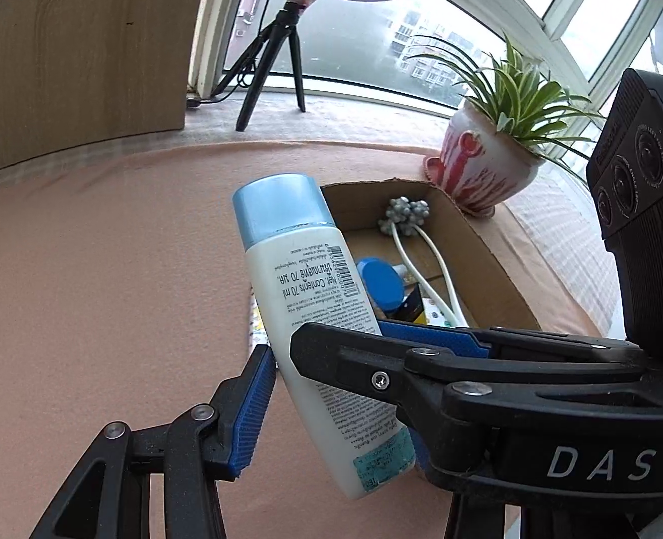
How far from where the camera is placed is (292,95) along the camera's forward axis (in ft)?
1.68

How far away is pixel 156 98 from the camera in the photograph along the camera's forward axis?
0.30m

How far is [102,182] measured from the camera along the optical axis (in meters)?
0.26

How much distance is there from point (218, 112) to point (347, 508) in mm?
503

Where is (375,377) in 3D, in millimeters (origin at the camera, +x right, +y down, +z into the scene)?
(12, 29, 78)

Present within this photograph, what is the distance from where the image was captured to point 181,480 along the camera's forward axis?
52mm

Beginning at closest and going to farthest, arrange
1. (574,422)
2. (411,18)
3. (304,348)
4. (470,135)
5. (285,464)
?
(574,422) < (304,348) < (285,464) < (470,135) < (411,18)

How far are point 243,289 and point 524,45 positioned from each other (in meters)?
0.99

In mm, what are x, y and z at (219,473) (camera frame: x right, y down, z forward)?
(-28, 51, 62)

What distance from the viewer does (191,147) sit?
32.5 centimetres

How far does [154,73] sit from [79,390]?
0.35m

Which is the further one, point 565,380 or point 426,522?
point 426,522

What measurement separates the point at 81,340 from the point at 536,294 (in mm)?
551

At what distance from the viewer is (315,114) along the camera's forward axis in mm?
493

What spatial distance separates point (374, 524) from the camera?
16.6 cm

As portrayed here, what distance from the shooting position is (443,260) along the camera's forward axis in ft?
1.12

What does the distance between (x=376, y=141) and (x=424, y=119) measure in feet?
0.93

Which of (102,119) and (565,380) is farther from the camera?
(102,119)

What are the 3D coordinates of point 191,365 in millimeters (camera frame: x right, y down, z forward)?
(-100, 68, 198)

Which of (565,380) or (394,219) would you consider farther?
(394,219)

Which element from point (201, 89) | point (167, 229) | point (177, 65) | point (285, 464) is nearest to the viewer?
point (285, 464)

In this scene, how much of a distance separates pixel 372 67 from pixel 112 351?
0.69m

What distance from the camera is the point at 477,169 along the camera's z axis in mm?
384
